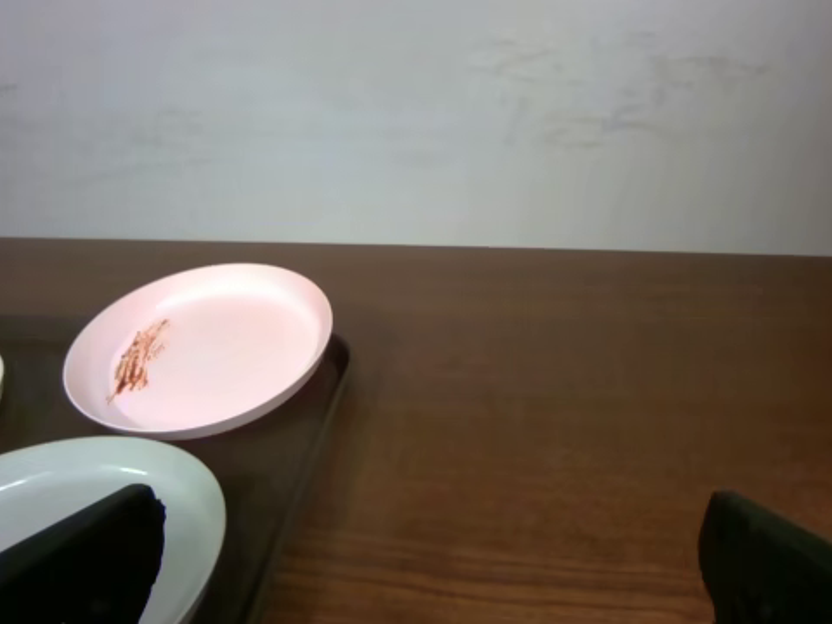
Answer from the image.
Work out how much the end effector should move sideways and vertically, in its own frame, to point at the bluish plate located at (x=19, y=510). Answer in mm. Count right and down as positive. -221, 151
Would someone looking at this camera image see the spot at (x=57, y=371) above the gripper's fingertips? yes
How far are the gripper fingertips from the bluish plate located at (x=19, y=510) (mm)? 309
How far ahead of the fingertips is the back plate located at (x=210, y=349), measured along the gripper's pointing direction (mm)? 303
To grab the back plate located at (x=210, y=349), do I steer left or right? left
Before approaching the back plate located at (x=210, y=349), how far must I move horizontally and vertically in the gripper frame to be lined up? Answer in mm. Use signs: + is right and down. -168, 133
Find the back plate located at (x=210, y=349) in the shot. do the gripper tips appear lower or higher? lower
